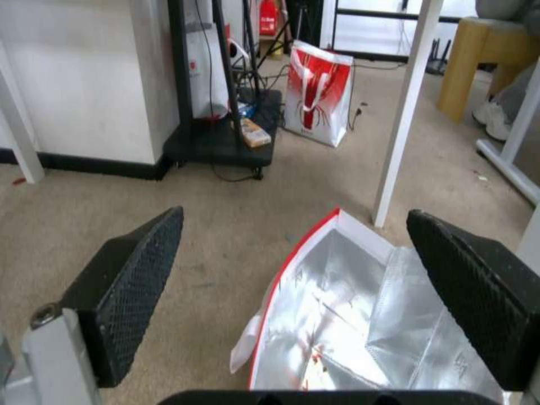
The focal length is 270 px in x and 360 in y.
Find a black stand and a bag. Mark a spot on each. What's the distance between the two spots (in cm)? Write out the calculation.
Black stand: pixel (199, 139), depth ≈ 109.8 cm
Bag: pixel (319, 86), depth ≈ 120.8 cm
Offset in the image plane ≈ 54.2 cm
Depth offset = 120.8 - 109.8 = 11.0 cm
Straight-line distance = √(offset in the image plane² + depth offset²) = √(54.2² + 11.0²) = 55.3 cm
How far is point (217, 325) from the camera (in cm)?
63.2
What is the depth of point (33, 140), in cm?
100.0
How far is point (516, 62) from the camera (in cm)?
146.3
